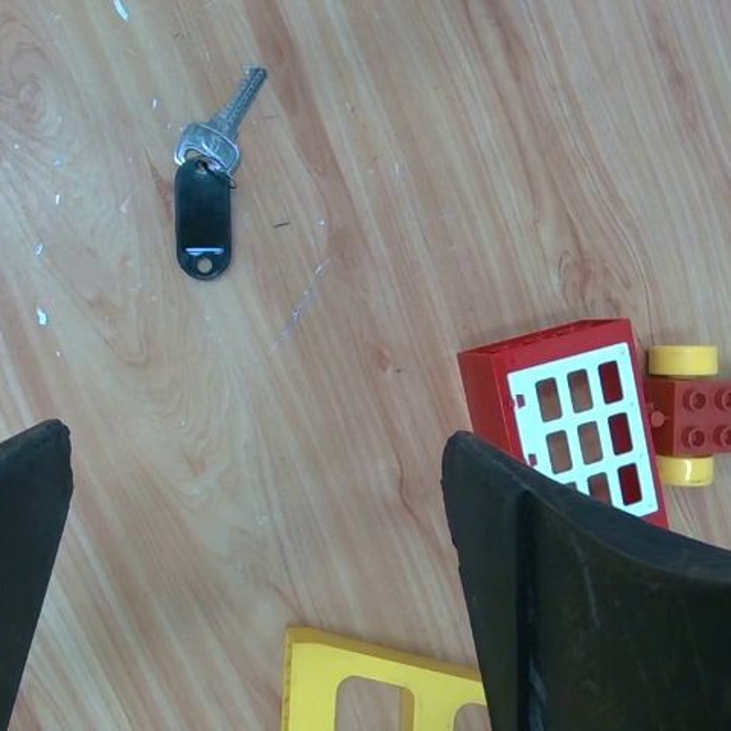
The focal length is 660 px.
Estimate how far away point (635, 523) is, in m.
0.089
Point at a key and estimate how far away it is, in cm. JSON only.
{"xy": [204, 220], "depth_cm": 26.0}
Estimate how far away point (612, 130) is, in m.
0.296
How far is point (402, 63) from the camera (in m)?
0.277
